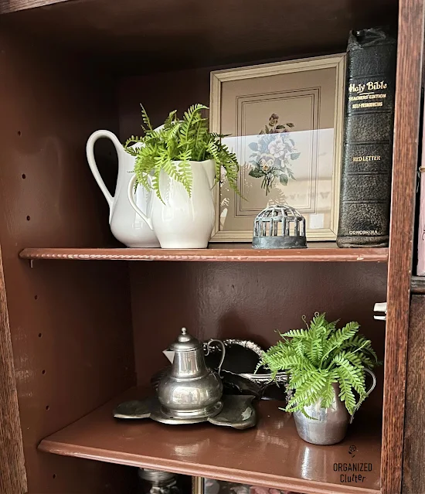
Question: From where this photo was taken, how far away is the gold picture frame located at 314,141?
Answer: Looks like 89.1 centimetres.

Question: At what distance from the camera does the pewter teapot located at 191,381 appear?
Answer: 87.5 centimetres.

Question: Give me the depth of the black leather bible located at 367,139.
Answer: Maybe 74.8 centimetres.

